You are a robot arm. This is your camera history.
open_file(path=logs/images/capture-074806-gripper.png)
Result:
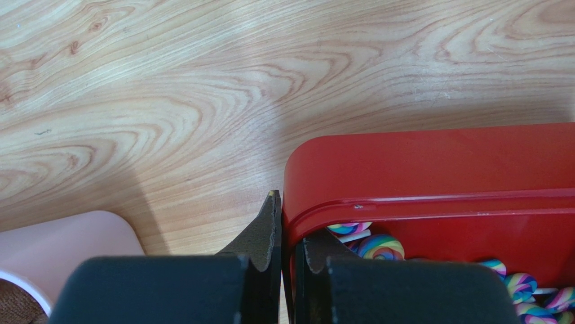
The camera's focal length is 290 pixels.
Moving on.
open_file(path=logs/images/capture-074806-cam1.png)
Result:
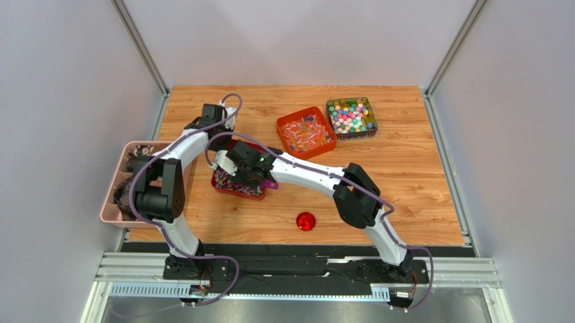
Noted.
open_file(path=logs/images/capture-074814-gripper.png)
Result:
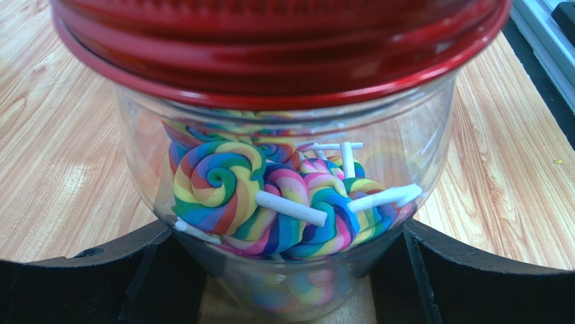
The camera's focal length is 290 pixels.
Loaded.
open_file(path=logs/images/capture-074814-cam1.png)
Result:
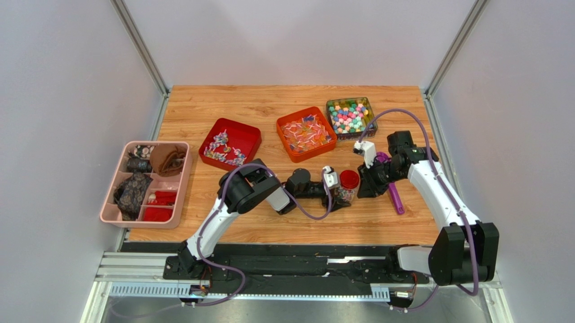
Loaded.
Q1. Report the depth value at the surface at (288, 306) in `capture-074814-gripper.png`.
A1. 10.1 cm, roughly.

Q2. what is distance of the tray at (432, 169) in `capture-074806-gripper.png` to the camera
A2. Maybe 10.5 cm.

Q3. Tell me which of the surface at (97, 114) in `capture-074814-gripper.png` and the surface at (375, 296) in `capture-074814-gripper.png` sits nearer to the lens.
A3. It looks like the surface at (375, 296) in `capture-074814-gripper.png` is nearer.

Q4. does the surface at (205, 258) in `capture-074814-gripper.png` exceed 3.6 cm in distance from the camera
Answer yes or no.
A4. Yes

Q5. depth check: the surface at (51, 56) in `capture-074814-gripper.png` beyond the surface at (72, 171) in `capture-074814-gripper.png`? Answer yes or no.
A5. Yes

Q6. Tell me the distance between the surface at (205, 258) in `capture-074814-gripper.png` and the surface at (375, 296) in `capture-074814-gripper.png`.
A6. Estimated: 7.8 cm.

